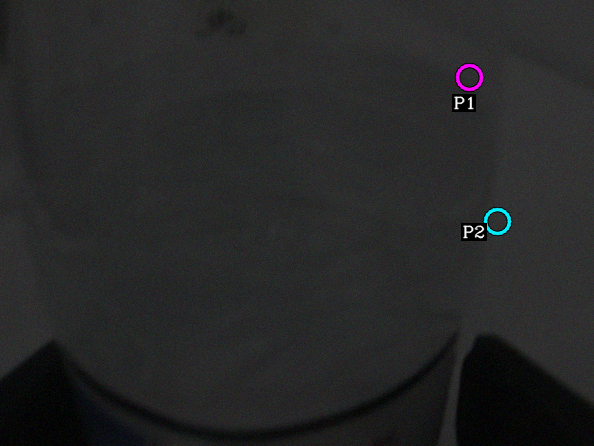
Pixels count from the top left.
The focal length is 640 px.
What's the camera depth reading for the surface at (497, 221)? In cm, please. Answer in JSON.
{"estimate_cm": 32.5}
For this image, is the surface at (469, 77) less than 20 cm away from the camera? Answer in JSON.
{"estimate": false}
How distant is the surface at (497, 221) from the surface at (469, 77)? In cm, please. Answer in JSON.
{"estimate_cm": 18.3}
